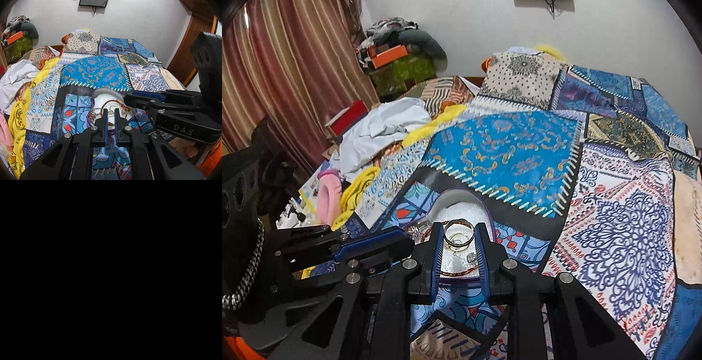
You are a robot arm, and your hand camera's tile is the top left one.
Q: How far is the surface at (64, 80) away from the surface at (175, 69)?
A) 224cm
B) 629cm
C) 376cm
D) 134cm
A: A
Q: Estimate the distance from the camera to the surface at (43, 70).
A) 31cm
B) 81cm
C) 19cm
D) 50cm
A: A
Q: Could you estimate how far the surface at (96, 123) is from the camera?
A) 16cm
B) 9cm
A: B
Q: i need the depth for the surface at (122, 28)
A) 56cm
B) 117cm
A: B
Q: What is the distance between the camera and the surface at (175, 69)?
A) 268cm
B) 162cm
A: B
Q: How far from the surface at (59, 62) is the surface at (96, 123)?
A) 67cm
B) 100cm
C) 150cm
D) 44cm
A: D
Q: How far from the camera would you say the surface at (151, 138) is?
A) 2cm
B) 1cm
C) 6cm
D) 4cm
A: C
